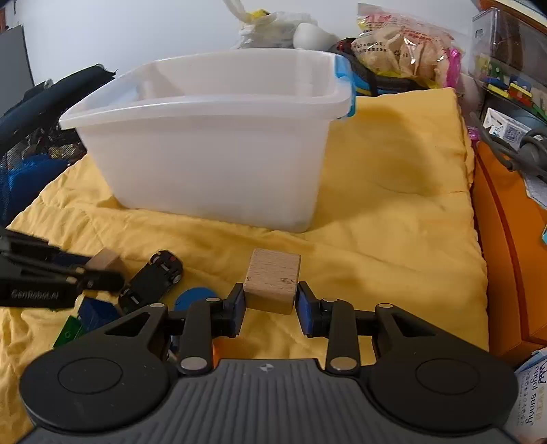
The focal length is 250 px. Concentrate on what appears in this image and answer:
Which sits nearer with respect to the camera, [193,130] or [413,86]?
[193,130]

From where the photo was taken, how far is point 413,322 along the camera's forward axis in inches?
2.82

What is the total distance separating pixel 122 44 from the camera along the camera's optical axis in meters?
0.71

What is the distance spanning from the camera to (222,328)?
89 mm

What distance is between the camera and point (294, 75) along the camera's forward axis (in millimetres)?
250

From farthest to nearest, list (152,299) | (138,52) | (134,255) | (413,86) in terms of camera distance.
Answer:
1. (138,52)
2. (413,86)
3. (134,255)
4. (152,299)

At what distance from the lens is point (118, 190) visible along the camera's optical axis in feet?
0.80

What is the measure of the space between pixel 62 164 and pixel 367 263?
0.89 metres

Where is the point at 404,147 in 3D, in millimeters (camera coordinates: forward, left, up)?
(284, -175, 105)

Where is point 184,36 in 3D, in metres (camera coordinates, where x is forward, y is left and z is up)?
(0.632, 0.280, 0.632)

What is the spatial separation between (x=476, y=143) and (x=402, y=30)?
0.842 ft

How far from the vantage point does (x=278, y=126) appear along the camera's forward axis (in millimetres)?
149

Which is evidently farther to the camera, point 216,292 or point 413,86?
point 413,86

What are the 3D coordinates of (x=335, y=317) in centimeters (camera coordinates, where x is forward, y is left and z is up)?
(8.2, -2.3, -3.1)

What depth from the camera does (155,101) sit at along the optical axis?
0.464 ft

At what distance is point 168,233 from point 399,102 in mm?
352

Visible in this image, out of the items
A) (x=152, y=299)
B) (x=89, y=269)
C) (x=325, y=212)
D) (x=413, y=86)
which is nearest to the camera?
(x=89, y=269)

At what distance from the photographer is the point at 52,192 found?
289mm

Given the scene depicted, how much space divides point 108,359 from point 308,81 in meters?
0.29

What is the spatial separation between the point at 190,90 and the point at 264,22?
0.31 metres

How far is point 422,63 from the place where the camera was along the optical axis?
0.32 m

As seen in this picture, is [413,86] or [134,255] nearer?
[134,255]

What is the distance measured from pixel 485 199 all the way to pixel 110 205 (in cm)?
45.4
